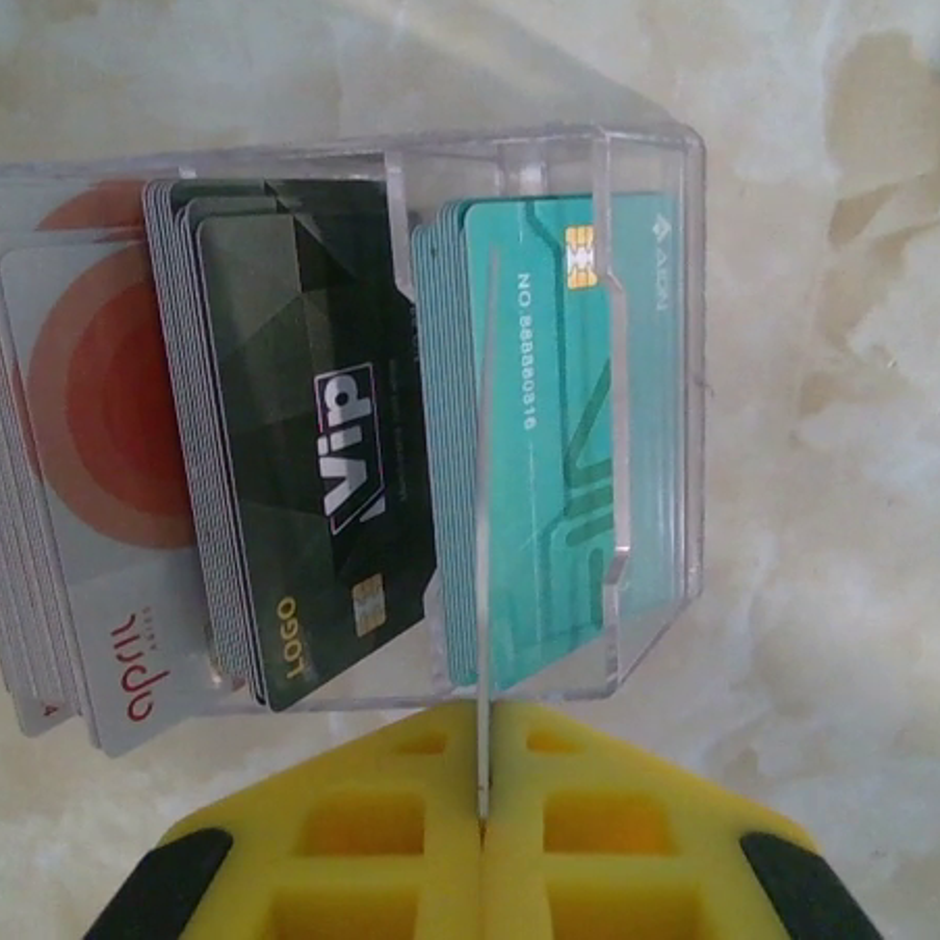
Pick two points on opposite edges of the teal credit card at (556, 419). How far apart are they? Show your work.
Real size: about 8.5 cm
Edge pixels: (542, 199), (572, 649)
Apparent size = sqrt((572 - 542)^2 + (649 - 199)^2) = 451 px
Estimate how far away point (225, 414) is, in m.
0.13
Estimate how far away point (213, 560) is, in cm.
13.8
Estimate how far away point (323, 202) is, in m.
0.14
